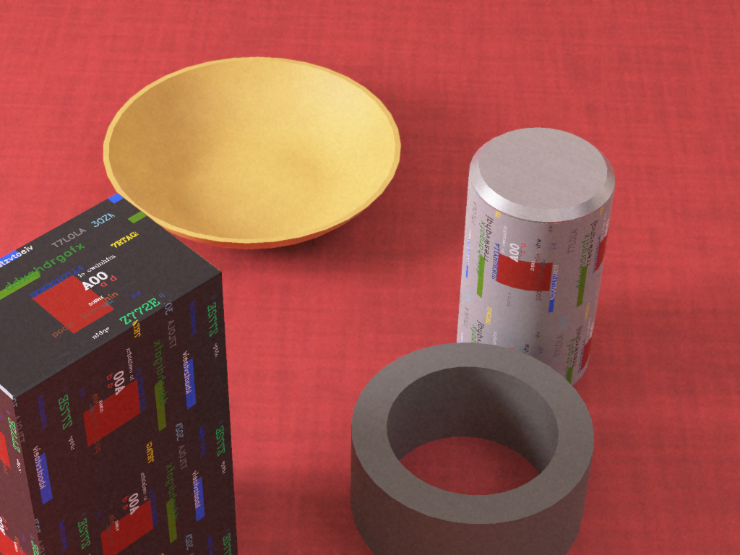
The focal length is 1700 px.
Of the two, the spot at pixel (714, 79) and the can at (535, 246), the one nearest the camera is the can at (535, 246).
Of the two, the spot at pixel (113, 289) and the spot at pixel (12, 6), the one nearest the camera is the spot at pixel (113, 289).
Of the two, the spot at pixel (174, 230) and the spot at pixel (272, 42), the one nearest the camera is the spot at pixel (174, 230).
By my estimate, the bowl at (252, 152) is 96.1 centimetres from the camera.
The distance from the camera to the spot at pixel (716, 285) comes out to 89.3 centimetres.
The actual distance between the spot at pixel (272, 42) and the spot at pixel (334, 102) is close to 9.9 centimetres.
